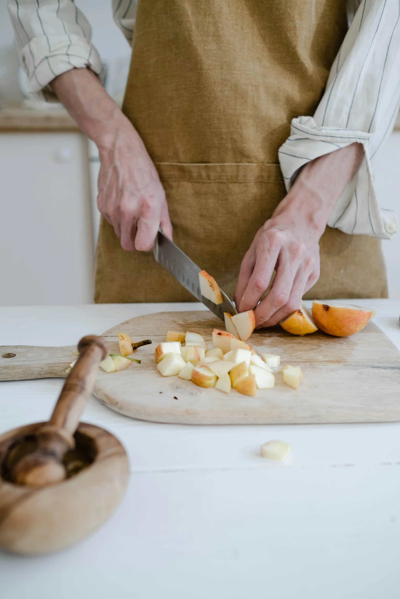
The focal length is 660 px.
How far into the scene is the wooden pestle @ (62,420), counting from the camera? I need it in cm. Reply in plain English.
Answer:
The range from the camera to the wooden pestle @ (62,420) is 51.6 cm.
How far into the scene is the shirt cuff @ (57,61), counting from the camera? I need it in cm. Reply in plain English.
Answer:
The range from the camera to the shirt cuff @ (57,61) is 97.2 cm.
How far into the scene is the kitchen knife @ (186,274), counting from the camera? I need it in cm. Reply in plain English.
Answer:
The range from the camera to the kitchen knife @ (186,274) is 88.8 cm.
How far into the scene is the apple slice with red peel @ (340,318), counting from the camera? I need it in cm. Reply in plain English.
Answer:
The range from the camera to the apple slice with red peel @ (340,318) is 80.7 cm.
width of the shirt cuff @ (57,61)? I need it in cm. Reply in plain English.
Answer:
The breadth of the shirt cuff @ (57,61) is about 11.0 cm.
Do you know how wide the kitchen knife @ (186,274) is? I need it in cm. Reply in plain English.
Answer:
The width across the kitchen knife @ (186,274) works out to 3.3 cm.
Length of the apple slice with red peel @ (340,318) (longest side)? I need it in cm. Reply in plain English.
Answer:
The true length of the apple slice with red peel @ (340,318), not its pixel size, is 7.1 cm.
